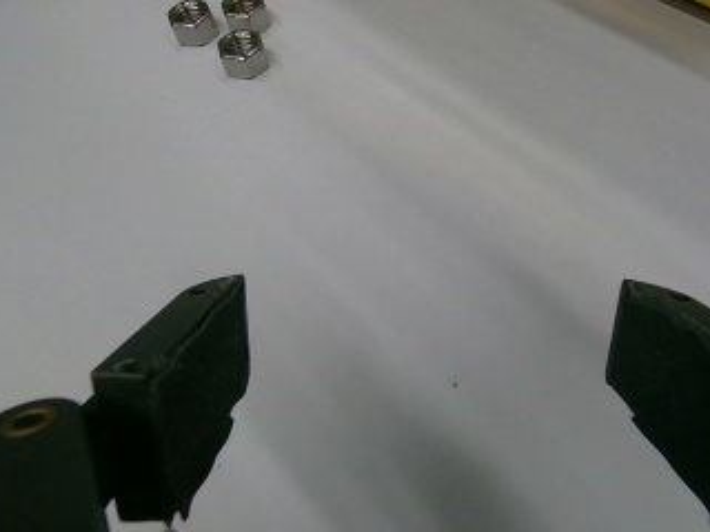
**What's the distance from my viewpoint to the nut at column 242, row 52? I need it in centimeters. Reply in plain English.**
From where the picture was taken, the nut at column 242, row 52 is about 22.8 centimeters away.

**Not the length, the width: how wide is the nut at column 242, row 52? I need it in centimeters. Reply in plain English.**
The estimated width of the nut at column 242, row 52 is 2.0 centimeters.

